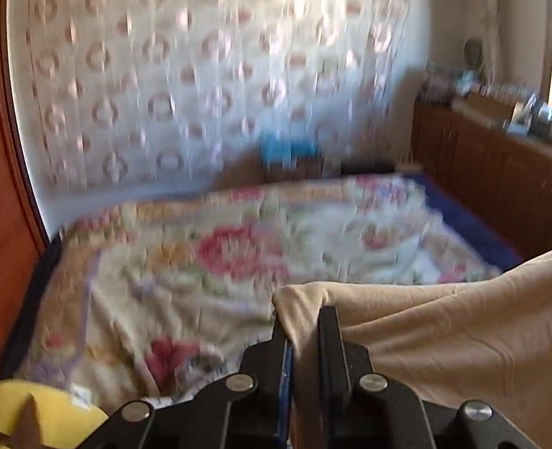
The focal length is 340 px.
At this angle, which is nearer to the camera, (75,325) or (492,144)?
(75,325)

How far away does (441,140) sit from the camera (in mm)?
1857

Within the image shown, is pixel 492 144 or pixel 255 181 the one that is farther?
pixel 255 181

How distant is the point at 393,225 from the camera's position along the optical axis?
3.575ft

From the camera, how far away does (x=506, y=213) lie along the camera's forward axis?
4.725 feet

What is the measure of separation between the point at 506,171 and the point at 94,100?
2.179 metres

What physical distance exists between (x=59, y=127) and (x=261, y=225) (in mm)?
1366

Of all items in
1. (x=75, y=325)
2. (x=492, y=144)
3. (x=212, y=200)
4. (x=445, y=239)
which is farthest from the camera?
(x=492, y=144)

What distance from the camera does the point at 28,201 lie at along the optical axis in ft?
2.779

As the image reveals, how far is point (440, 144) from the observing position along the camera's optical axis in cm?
187.5

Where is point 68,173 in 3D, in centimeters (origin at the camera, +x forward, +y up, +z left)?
(168.7, 29.5, 121.6)

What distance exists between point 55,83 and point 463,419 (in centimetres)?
202.8

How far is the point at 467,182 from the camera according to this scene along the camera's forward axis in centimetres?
169.4

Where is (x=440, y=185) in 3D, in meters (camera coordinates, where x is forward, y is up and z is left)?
(1.950, 0.253, -1.032)

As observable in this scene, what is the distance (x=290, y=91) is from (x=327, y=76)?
23.3 centimetres

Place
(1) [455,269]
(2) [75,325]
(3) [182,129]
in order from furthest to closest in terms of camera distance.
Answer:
(3) [182,129] > (1) [455,269] > (2) [75,325]

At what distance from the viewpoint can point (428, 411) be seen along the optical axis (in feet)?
0.209

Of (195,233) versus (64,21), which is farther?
(64,21)

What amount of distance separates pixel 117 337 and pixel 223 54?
59.19 inches

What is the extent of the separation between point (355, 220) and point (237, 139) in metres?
1.015

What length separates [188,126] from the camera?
69.71 inches

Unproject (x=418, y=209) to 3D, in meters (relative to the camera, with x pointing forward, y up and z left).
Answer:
(1.173, 0.055, -0.524)

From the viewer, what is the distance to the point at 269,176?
1.834m
